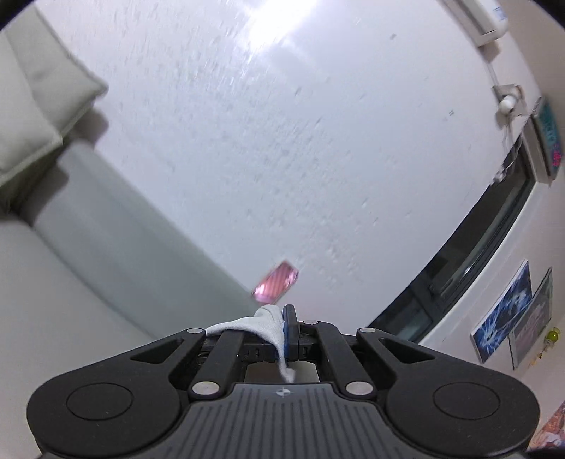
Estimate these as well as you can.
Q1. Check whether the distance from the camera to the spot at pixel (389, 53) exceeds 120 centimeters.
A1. No

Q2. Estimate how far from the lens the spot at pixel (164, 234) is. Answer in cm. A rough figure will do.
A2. 67 centimeters

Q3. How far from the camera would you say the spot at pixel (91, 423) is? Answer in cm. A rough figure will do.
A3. 4 centimeters

